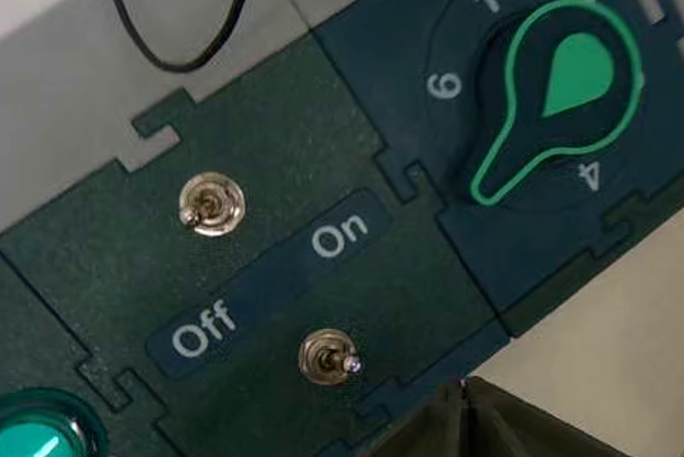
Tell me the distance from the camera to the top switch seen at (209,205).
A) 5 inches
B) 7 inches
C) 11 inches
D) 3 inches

B

